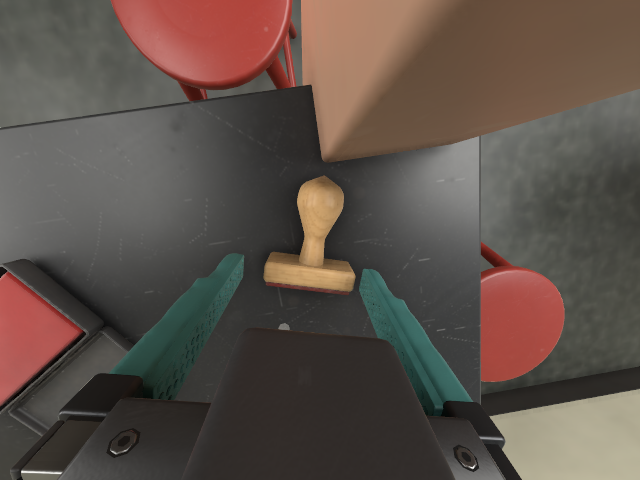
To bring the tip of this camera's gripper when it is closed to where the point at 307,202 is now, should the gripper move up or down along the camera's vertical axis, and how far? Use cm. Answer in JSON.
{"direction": "up", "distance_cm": 4.6}

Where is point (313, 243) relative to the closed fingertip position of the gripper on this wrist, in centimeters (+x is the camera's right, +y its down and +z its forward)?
(0.7, -2.0, -0.2)

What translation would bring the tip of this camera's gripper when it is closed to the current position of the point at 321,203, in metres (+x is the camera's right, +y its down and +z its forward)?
(0.012, -0.045, -0.017)

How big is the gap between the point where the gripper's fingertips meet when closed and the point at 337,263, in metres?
0.028

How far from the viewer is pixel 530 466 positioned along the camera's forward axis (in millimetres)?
867

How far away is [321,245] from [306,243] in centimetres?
1.0

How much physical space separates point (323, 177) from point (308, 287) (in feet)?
0.245

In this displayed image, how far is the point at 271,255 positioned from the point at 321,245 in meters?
0.038

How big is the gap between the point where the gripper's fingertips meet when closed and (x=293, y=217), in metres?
0.043

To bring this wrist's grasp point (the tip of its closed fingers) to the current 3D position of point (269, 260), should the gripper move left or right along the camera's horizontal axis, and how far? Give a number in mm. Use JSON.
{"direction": "left", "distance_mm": 23}

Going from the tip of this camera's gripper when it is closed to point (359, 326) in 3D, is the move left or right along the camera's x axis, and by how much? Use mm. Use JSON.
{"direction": "right", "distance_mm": 45}

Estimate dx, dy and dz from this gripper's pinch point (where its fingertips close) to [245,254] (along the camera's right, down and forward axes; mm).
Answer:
(-46, -11, 20)

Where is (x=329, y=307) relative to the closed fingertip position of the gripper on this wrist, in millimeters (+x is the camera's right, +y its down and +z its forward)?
(19, 33, 33)

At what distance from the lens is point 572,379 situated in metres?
1.162

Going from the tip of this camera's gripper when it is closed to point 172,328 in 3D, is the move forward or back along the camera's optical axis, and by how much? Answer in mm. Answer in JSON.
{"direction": "back", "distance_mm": 80}

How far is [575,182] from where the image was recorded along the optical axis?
0.960 metres

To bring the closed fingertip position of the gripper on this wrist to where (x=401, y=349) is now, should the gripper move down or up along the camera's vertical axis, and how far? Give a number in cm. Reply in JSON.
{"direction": "down", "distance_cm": 2.2}

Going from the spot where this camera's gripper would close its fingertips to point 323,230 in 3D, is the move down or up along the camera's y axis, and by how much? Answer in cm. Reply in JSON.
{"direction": "up", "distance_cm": 2.9}

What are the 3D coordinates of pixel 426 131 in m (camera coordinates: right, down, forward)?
(0.044, -0.045, 0.100)

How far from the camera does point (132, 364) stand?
0.071 meters
